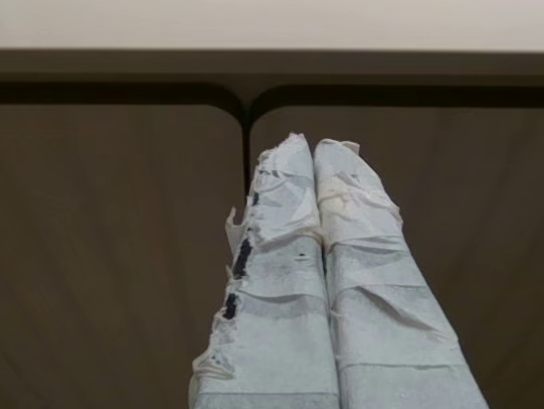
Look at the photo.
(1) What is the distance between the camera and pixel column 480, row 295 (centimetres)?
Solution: That's 45.4 centimetres.
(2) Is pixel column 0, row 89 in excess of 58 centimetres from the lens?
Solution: No
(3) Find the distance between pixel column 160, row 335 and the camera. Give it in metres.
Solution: The depth is 0.509 metres.
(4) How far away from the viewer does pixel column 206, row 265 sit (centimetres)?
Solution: Maybe 41.1 centimetres.
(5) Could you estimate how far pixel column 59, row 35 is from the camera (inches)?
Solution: 10.5 inches or so.
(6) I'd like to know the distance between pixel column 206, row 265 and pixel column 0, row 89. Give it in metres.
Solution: Around 0.174 metres.
